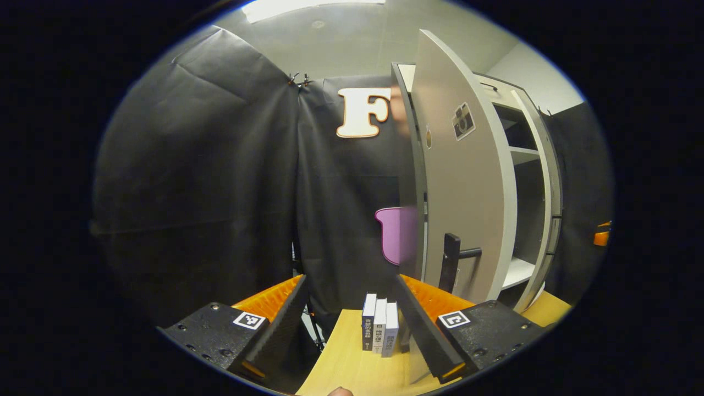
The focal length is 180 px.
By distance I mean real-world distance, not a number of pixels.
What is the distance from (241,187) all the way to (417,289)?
453 millimetres

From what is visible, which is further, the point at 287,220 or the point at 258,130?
the point at 287,220

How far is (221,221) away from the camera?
1.064 feet

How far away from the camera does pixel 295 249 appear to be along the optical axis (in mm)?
693

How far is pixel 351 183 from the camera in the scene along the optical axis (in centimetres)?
72.1

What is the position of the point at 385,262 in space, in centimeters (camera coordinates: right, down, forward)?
(15.3, 30.8, 72.1)

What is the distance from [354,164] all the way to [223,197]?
0.517 m

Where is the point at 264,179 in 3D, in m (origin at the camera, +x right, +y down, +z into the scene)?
(-0.266, -0.073, 0.493)

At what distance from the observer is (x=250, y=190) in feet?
1.404

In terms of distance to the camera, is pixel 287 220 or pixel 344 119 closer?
pixel 287 220

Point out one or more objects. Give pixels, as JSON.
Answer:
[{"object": "cabinet", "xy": [528, 181]}, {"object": "table", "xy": [352, 368]}]

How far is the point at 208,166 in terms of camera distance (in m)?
0.288

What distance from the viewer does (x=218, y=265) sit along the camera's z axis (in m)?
0.288

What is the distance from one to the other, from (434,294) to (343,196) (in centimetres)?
64.1

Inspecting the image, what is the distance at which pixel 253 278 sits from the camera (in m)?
0.391

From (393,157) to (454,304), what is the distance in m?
0.677

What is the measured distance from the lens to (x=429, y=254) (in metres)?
0.329

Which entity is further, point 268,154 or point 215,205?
point 268,154
